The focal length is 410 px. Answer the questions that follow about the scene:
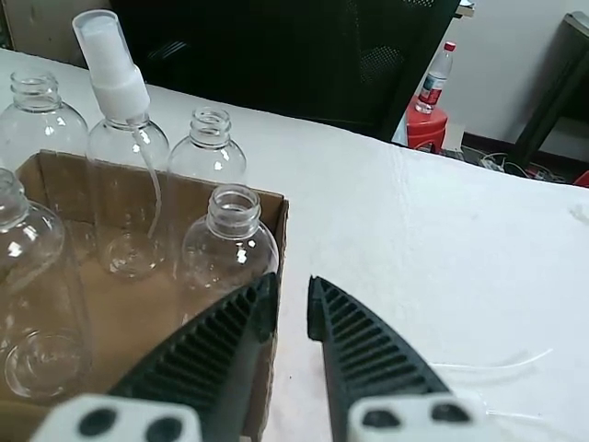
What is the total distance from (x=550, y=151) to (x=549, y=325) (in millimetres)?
2288

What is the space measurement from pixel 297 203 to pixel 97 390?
0.198 metres

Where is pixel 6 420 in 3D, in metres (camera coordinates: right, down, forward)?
(-0.102, 0.068, 0.141)

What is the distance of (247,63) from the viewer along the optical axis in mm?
575

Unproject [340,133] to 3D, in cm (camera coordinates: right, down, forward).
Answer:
(4.1, -9.5, 45.0)

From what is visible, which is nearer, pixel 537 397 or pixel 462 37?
pixel 537 397

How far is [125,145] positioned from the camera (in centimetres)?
19.8

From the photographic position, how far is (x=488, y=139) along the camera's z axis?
2296mm

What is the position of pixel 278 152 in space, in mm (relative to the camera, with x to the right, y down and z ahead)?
(-24, -66, 397)

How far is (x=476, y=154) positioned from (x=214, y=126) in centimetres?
234.7

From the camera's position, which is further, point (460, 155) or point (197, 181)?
point (460, 155)

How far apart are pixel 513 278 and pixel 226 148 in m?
0.252

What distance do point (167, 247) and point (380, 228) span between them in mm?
170

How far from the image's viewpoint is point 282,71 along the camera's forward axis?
576 mm

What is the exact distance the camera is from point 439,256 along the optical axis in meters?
0.328

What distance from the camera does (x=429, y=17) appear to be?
484 millimetres

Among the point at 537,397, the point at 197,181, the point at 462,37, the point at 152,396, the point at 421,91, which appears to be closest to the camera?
the point at 152,396

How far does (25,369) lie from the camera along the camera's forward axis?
0.609ft

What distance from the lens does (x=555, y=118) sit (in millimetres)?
2037

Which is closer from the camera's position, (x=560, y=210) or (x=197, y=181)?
(x=197, y=181)

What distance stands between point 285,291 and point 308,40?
38.7 cm

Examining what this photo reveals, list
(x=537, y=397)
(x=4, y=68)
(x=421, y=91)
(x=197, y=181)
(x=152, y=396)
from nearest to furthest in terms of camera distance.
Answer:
(x=152, y=396) → (x=197, y=181) → (x=537, y=397) → (x=4, y=68) → (x=421, y=91)

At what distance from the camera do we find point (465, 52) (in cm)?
199.7
